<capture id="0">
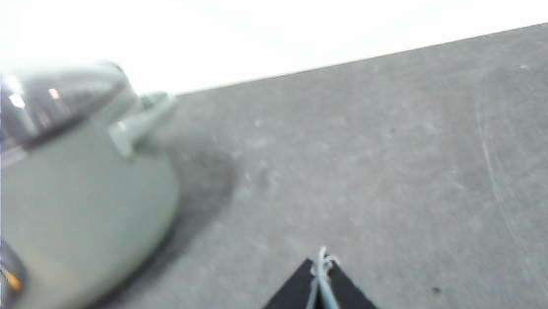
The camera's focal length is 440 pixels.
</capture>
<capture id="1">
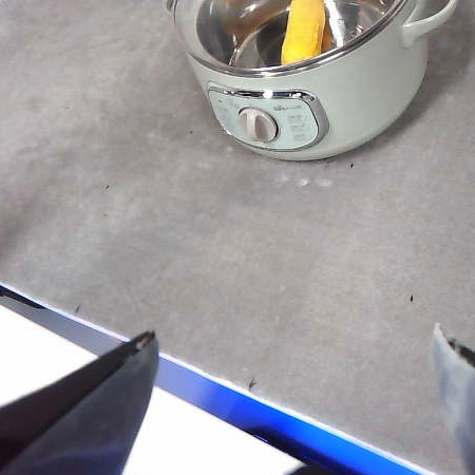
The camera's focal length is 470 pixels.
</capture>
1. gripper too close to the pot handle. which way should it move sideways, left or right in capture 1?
left
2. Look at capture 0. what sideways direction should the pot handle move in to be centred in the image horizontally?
right
